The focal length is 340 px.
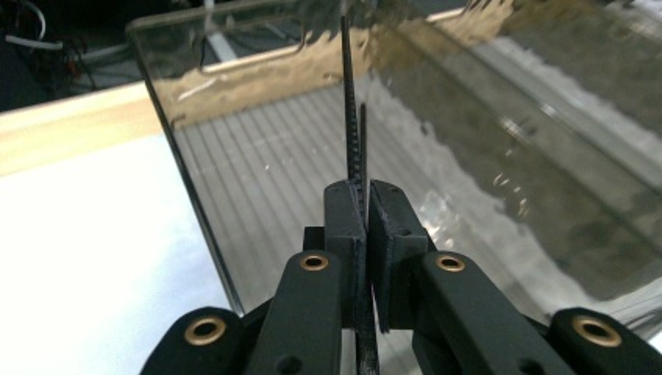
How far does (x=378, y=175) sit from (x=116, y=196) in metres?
0.175

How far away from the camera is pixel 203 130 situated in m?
0.258

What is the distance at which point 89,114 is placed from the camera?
0.844 feet

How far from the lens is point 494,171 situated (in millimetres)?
190

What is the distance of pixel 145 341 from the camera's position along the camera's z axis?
171mm

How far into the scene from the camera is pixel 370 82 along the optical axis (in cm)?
26.5

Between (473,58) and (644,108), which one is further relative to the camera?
(644,108)

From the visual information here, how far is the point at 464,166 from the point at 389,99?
0.078 m

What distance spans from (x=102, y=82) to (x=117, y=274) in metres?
1.438

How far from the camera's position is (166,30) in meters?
0.218

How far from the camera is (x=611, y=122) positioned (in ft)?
0.967

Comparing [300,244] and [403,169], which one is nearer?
[300,244]

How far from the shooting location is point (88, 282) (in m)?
0.186

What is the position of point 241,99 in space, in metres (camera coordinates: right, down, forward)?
(-0.072, -0.071, 0.271)

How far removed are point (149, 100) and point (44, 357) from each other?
185mm

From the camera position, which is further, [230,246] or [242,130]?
[242,130]

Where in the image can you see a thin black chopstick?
(348, 94)

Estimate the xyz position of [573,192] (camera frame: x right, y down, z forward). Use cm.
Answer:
(11.1, 0.2, 15.4)
